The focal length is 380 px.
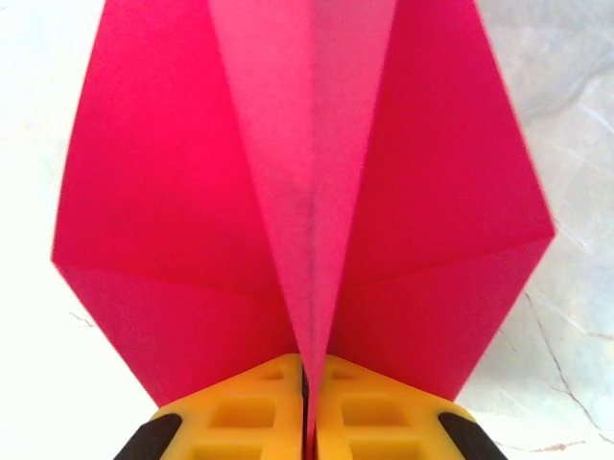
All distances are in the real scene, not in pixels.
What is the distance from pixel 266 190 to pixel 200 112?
0.89 inches

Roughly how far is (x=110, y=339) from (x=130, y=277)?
1.6 centimetres

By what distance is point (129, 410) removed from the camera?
0.362 feet

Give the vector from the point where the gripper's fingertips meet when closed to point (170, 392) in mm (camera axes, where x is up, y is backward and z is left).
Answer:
(-6, -3, 35)

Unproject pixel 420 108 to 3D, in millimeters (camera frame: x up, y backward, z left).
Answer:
(25, -77, -24)

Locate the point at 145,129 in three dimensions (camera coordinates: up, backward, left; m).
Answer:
(0.023, -0.086, 0.036)

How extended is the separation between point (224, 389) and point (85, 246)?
0.169 ft

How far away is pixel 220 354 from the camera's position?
0.093 meters

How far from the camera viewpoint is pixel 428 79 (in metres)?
0.076

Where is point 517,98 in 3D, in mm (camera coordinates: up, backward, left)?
(27, -76, -44)

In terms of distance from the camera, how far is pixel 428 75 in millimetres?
76

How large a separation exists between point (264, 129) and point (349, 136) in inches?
0.73

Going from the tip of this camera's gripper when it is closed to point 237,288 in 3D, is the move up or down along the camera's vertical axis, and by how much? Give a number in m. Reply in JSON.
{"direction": "up", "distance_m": 0.021}

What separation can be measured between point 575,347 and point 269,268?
0.240 feet

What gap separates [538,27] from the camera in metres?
0.073

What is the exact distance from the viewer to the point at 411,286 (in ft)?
0.278

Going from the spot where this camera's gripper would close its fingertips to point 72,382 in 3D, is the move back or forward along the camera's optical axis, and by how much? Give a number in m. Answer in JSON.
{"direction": "forward", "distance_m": 0.018}

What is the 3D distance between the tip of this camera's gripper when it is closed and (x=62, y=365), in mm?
74

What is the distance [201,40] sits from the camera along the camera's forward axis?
81 millimetres

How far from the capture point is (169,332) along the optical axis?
0.093m

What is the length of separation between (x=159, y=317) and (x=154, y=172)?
35 millimetres

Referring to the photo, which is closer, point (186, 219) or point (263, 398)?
point (263, 398)

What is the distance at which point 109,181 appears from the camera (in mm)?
89
